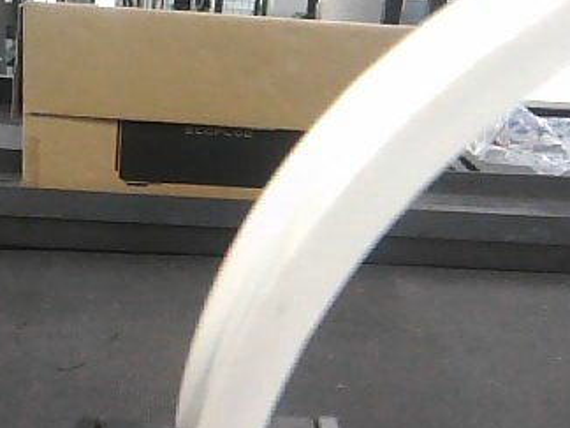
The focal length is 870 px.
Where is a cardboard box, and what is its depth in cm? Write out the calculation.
Pixel: (160, 101)
Edges: (204, 194), (215, 14)
Apparent size = sqrt((215 - 204)^2 + (194 - 14)^2) = 180 px
Actual size: about 20.8 cm
Depth = focal length * actual size / apparent size = 870 * 20.8 / 180 = 100.5 cm
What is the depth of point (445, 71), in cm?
7.9
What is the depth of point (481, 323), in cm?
93.5
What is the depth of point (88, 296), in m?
0.932
